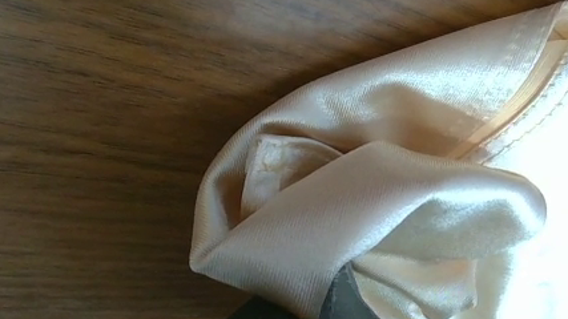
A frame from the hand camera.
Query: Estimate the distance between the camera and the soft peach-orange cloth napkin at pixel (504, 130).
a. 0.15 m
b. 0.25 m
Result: a
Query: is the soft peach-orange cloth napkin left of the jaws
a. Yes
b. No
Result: b
